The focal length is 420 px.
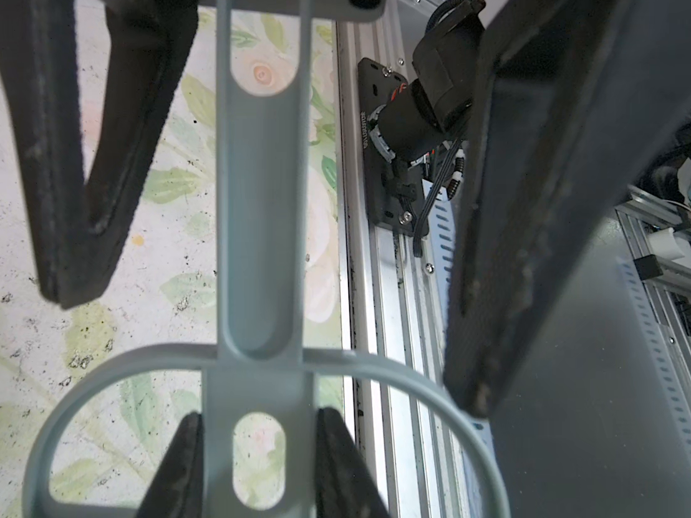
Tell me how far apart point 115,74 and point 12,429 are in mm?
203

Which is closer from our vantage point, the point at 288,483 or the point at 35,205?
the point at 35,205

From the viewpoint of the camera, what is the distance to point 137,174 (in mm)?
88

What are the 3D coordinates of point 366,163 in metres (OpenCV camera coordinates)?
(0.017, -0.090, 0.418)

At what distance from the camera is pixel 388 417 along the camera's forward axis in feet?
1.18

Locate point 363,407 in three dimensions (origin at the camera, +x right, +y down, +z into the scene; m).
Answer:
(0.010, 0.105, 0.352)

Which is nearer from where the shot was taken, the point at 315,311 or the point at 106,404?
the point at 106,404

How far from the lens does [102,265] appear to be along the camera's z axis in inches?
3.14

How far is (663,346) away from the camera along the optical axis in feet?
2.18

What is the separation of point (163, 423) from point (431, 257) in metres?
0.29

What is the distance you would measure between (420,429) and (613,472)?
9.78 inches

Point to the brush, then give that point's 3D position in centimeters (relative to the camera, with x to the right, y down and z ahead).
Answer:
(264, 202), at (-1.7, -1.1, 8.4)

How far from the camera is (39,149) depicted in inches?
2.27

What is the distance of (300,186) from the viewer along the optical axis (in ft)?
0.28

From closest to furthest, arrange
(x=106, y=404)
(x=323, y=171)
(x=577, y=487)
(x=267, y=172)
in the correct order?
(x=267, y=172), (x=106, y=404), (x=323, y=171), (x=577, y=487)

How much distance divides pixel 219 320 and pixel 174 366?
14 millimetres

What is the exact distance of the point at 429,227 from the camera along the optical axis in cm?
44.1

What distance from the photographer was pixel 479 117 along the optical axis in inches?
3.63
